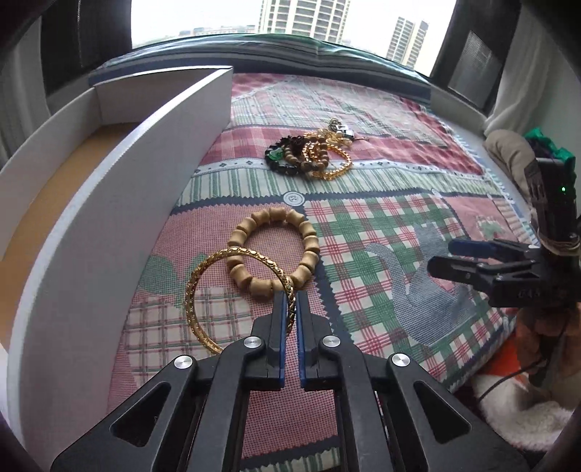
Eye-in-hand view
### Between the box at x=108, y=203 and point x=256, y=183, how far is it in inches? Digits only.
6.8

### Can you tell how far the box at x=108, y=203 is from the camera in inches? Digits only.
4.4

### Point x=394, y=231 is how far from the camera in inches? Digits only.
9.8

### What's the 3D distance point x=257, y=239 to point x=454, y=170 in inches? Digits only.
18.8

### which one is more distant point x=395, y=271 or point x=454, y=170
point x=454, y=170

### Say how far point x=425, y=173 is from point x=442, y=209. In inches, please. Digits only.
4.1

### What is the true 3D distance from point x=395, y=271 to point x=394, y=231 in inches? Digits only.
2.2

